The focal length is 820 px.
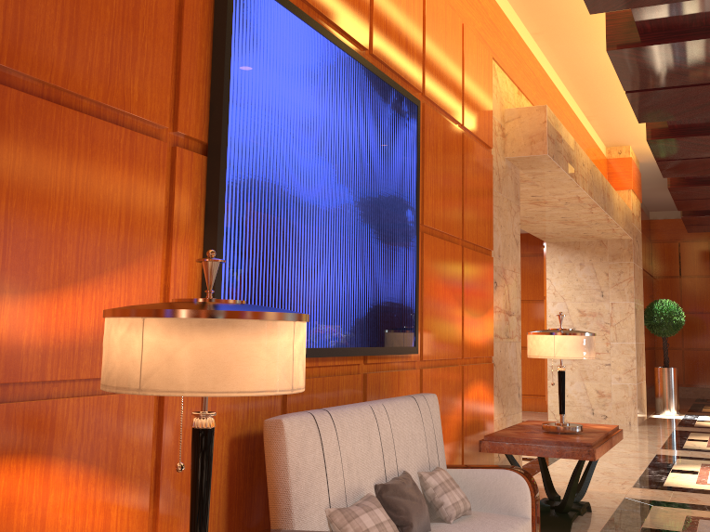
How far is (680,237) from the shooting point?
18523 millimetres

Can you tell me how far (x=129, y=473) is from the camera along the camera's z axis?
2511mm

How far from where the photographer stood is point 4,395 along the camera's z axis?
6.93 ft

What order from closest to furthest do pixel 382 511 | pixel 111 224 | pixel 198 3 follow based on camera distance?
1. pixel 111 224
2. pixel 198 3
3. pixel 382 511

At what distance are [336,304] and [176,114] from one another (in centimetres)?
128

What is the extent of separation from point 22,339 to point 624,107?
9565 millimetres

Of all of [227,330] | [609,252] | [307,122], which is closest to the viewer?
[227,330]

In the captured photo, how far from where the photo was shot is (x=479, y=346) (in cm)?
592

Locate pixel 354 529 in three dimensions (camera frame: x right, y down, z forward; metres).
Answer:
(0.00, 0.94, 2.98)

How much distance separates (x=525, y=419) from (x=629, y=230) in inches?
130

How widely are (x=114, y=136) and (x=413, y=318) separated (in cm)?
244

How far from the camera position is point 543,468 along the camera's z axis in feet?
19.8

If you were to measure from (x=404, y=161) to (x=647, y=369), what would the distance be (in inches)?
544

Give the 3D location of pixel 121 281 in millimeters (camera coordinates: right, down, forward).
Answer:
(-701, 47, 2480)

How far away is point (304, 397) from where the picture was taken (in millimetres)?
3514

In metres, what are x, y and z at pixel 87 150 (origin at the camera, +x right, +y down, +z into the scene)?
(-0.77, -0.33, 2.35)

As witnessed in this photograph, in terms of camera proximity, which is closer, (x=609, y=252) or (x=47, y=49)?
(x=47, y=49)

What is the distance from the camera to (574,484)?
17.5 ft

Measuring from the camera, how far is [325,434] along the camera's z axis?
310cm

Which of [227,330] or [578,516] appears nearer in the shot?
[227,330]

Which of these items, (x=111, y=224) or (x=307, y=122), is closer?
(x=111, y=224)

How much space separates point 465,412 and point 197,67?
11.3 feet

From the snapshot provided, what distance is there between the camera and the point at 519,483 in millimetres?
4093
